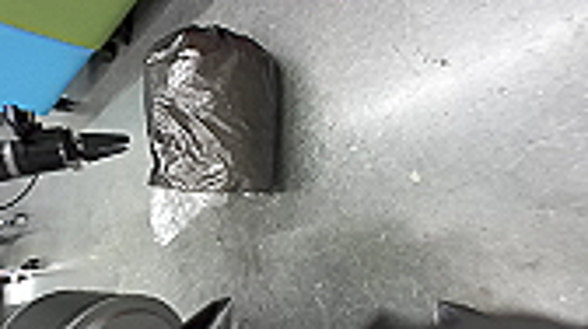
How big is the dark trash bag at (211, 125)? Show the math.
Real span ≈ 29.0 cm
Edge pixels: (211, 26), (211, 190)
Span in pixels = 190 - 26 = 164 px
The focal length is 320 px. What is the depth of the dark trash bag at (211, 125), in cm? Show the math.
Depth = focal length · real span / span in pixels = 320 · 29.0 / 164 = 56.6 cm
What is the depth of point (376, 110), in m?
0.541
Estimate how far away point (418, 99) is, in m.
0.500
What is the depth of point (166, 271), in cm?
90.7
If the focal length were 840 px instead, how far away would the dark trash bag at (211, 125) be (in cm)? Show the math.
Depth = focal length · real span / span in pixels = 840 · 29.0 / 164 = 148.5 cm
